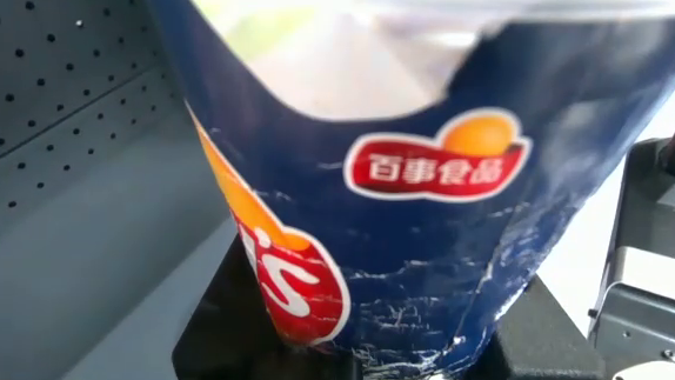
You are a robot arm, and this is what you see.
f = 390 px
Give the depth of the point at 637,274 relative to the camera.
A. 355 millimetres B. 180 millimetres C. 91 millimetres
A
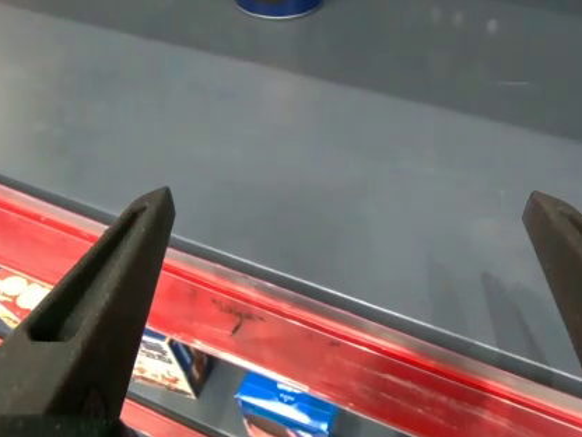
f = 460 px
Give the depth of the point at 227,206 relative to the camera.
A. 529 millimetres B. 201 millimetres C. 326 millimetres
B
